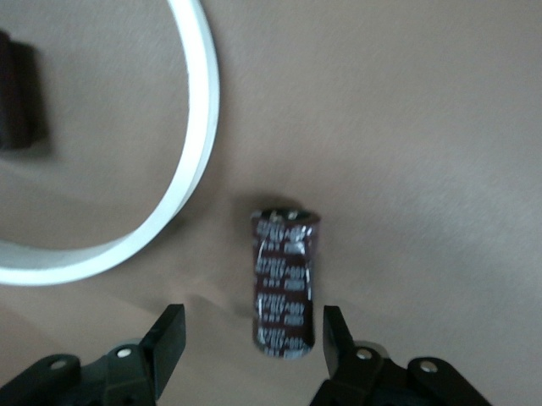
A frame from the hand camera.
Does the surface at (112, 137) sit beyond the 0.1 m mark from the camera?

yes

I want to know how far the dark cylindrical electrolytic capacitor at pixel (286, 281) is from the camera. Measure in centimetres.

approximately 13.8 cm

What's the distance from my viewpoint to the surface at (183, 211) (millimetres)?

approximately 156 mm

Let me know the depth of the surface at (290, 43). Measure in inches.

approximately 5.4 in

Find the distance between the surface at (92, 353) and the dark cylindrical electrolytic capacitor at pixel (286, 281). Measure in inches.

approximately 4.7 in

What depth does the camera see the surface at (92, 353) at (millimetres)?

approximately 175 mm

